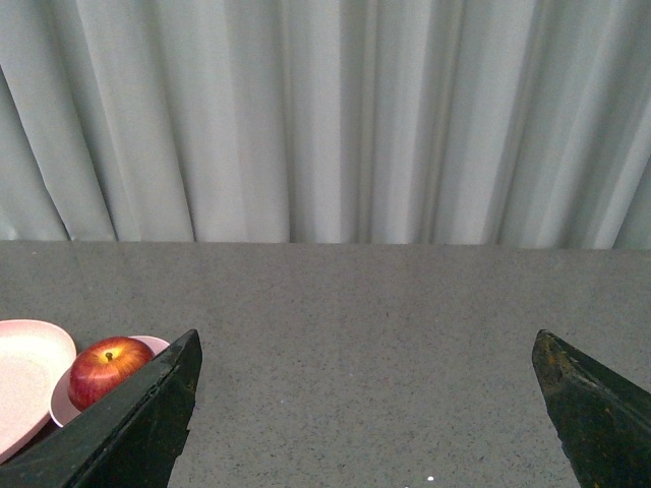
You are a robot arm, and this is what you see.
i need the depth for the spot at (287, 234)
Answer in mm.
I'd say 737 millimeters.

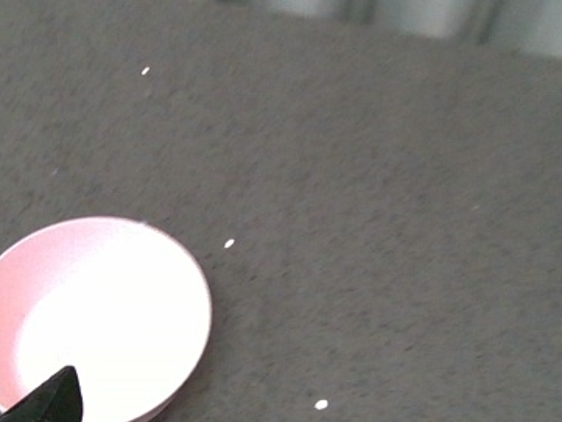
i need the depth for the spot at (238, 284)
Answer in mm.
I'd say 377 millimeters.

